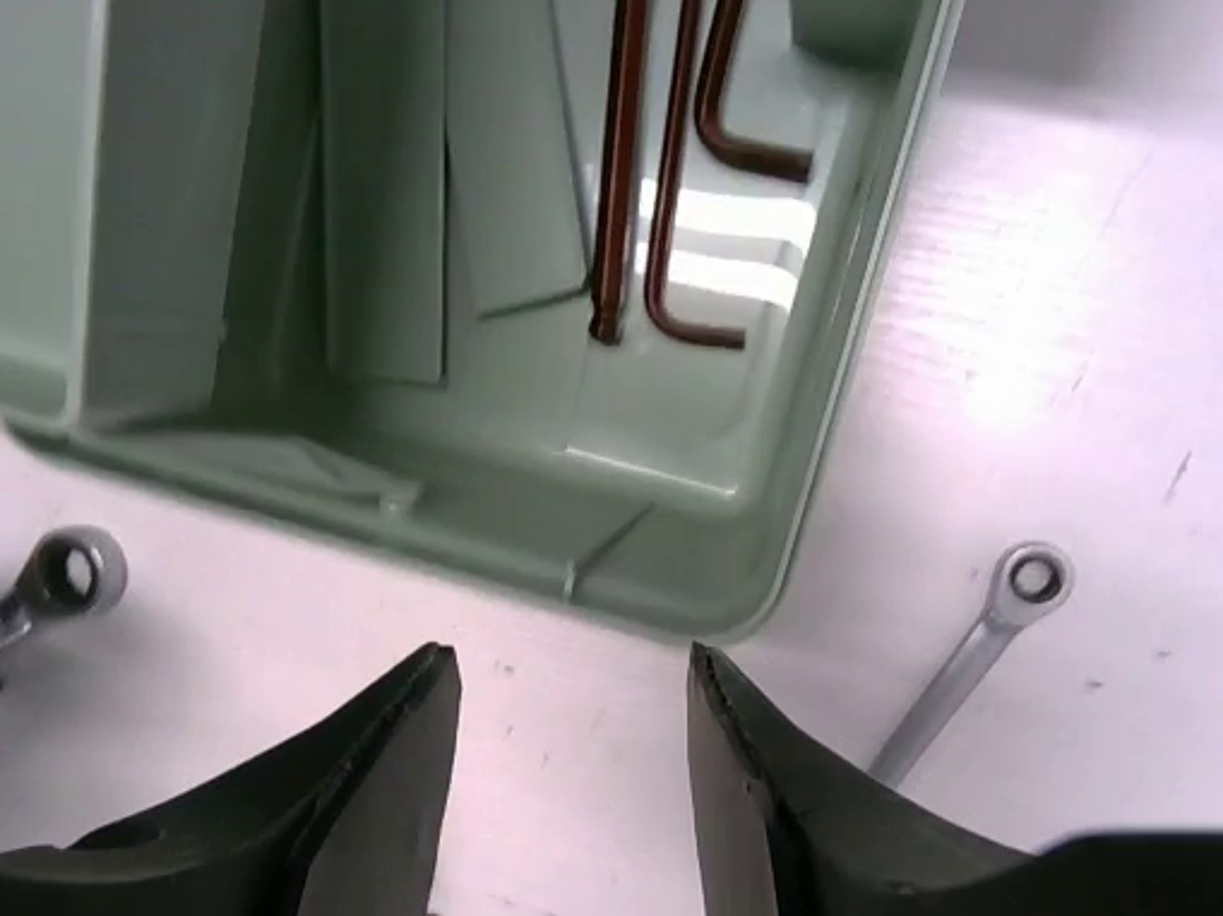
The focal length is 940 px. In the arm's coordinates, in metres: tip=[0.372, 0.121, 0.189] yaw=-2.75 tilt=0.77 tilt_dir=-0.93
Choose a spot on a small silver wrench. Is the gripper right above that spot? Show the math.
Small silver wrench: pixel (73, 578)
Where the gripper would land: (659, 589)
Offset right in the image ≈ -0.261 m
Offset up in the image ≈ -0.025 m
Image right, in the arm's axes = (cos(yaw), sin(yaw)) = (cos(-2.75), sin(-2.75)) = (-0.924, -0.382)
Image up, in the arm's axes = (-sin(yaw), cos(yaw)) = (0.382, -0.924)
Move = offset right × image right + offset up × image up = -0.261 × (-0.924, -0.382) + (-0.025) × (0.382, -0.924) = (0.232, 0.123) m
Target = tip + move = (0.372, 0.121) + (0.232, 0.123) = (0.604, 0.244) m
Distance to move = √(0.232² + 0.123²) = 0.263 m
Lined up (within 0.02 m)? 0.263 ≥ 0.02, so no
